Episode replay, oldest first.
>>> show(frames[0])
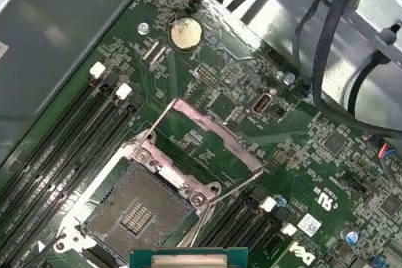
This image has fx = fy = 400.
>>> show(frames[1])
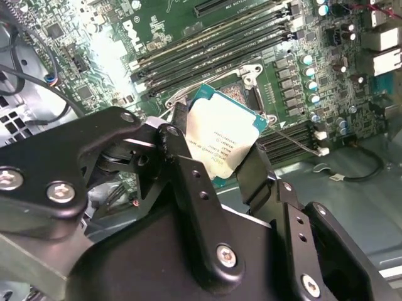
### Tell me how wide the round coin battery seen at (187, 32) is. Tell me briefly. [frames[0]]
To fit around the round coin battery seen at (187, 32), the fingers should spread 21 millimeters.

